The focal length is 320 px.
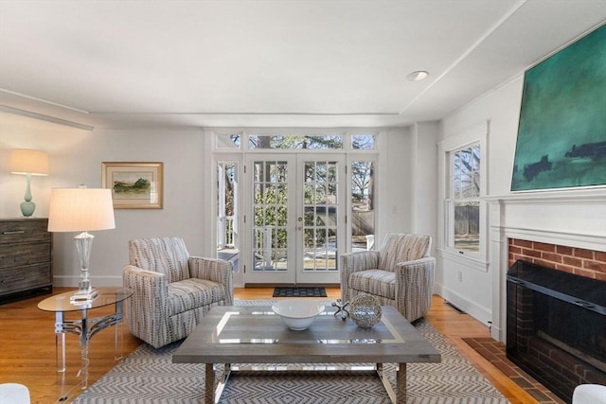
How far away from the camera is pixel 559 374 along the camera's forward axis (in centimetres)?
200

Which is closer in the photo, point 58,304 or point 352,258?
point 58,304

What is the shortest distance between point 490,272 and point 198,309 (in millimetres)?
2806

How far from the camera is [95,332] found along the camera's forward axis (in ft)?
7.37

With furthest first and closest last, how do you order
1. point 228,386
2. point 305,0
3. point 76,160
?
point 76,160, point 228,386, point 305,0

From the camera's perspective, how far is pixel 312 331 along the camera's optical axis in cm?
194

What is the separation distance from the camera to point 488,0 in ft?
5.71

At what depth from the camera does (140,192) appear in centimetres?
450

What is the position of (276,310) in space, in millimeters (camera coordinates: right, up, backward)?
(-165, -692, -2018)

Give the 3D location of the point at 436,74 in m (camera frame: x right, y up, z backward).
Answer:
(1.15, 1.10, -2.73)

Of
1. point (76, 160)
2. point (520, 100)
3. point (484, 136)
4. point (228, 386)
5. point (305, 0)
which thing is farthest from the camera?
point (76, 160)

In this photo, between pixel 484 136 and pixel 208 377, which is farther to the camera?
pixel 484 136

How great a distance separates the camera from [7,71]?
2689mm

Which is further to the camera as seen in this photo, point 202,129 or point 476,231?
point 202,129

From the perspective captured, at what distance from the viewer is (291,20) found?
6.34 ft

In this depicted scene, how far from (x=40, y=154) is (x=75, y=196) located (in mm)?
2764

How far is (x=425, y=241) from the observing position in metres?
3.37

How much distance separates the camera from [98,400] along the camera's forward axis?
1.97m

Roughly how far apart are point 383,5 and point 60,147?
472cm

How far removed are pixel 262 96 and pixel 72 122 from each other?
2847 millimetres

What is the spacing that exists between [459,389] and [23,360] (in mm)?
3191

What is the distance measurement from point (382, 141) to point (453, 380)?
3.16 m

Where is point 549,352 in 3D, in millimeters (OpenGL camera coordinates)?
(1635, -998, -2105)
